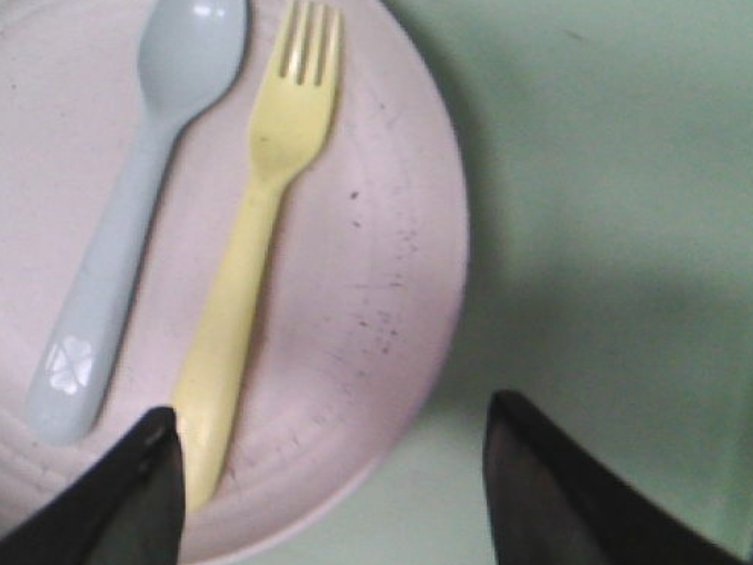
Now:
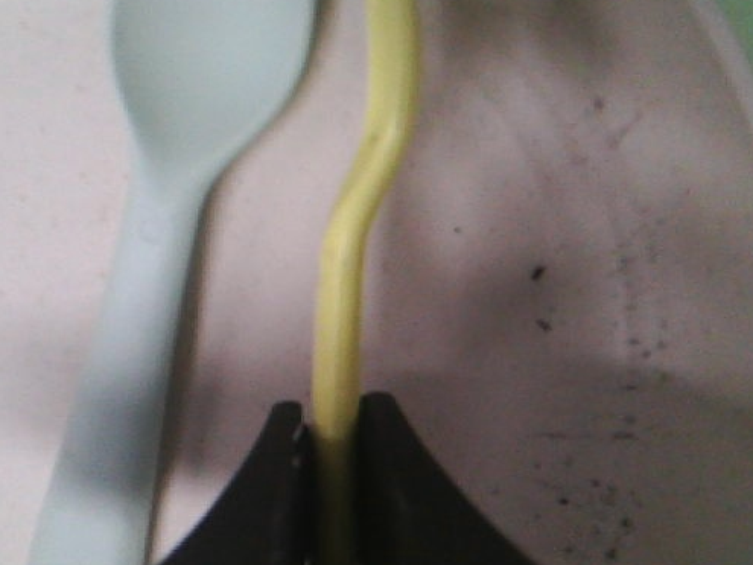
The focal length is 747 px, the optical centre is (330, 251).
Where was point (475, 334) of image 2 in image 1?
[318, 226]
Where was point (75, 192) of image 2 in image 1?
[106, 134]
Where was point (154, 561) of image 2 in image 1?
[124, 344]
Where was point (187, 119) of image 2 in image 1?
[172, 96]
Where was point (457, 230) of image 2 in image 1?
[312, 170]
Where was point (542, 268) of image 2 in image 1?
[356, 193]
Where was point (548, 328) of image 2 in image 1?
[358, 226]
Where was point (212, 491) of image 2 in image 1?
[162, 305]
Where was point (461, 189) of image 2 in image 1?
[315, 147]
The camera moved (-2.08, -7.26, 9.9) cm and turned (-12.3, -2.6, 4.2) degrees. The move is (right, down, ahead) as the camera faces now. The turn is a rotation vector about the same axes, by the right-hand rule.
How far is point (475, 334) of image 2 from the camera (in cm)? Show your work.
In image 1: (318, 226)
Lens distortion: small
Without the rotation = (318, 226) rotated by (12.3, 2.6, -4.2) degrees = (344, 62)
Parallax in y = 62 - 334 = -272 px
Pixels from centre = 62 - 251 = -189 px
Depth = (focal length * move down - pixels from centre * move ahead) / parallax = (747 * (-7.26) - (-189) * 9.9) / (-272) = (-5423.22 - (-1871.1)) / (-272) = -3552.12 / (-272) = 13.1 cm
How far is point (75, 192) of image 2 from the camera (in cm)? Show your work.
In image 1: (106, 134)
Lens distortion: small
Without the rotation = (106, 134) rotated by (12.3, 2.6, -4.2) degrees = (117, -19)
Parallax in y = -19 - 192 = -211 px
Pixels from centre = -19 - 251 = -270 px
Depth = (focal length * move down - pixels from centre * move ahead) / parallax = (747 * (-7.26) - (-270) * 9.9) / (-211) = (-5423.22 - (-2673)) / (-211) = -2750.22 / (-211) = 13.0 cm
